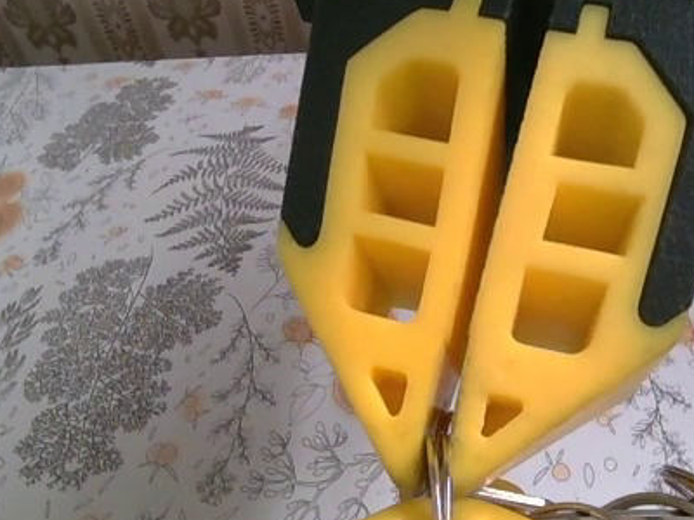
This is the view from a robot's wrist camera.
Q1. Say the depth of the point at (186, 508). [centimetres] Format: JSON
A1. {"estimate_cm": 31.2}

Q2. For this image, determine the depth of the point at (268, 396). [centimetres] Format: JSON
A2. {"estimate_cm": 34.9}

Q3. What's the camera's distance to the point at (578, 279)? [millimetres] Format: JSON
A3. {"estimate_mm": 81}

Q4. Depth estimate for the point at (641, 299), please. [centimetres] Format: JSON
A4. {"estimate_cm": 7.9}

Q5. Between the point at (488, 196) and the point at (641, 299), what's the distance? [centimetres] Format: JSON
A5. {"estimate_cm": 2.5}

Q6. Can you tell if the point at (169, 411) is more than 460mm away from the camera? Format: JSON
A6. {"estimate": false}

